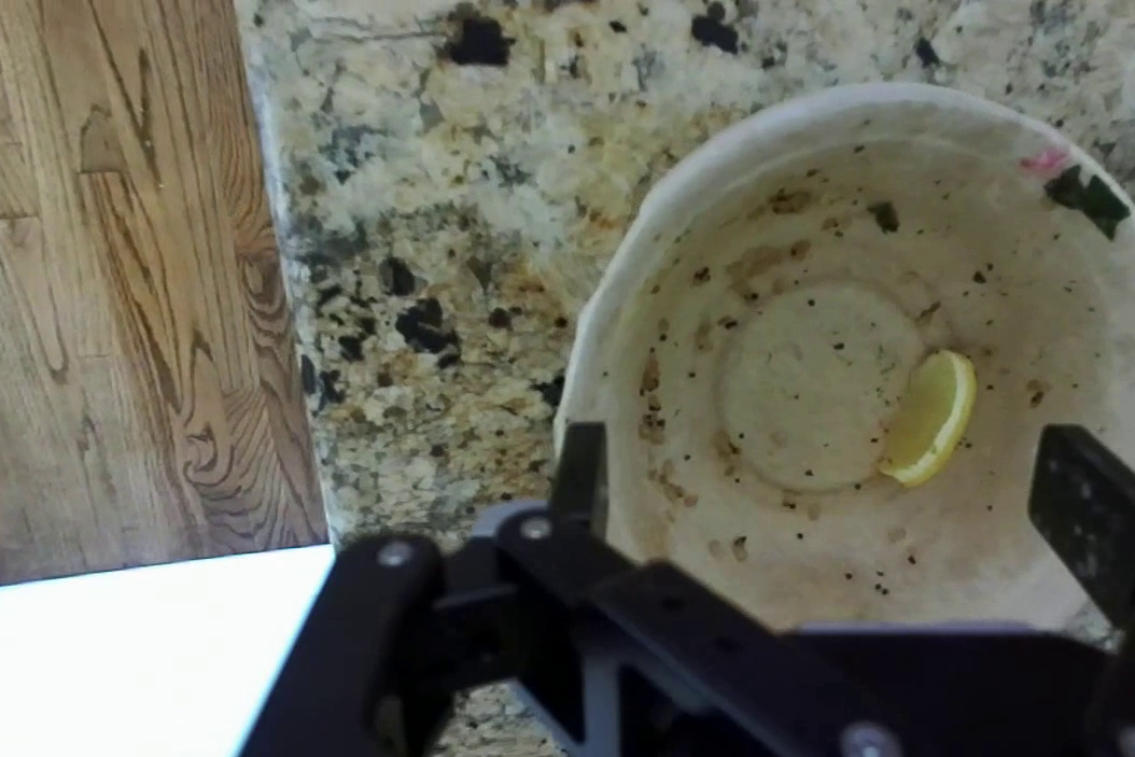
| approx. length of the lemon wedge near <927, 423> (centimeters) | 5 |
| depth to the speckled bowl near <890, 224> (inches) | 11 |
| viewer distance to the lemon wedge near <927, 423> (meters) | 0.30 |
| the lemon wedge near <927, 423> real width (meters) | 0.03 |
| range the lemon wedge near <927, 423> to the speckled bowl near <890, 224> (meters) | 0.08 |
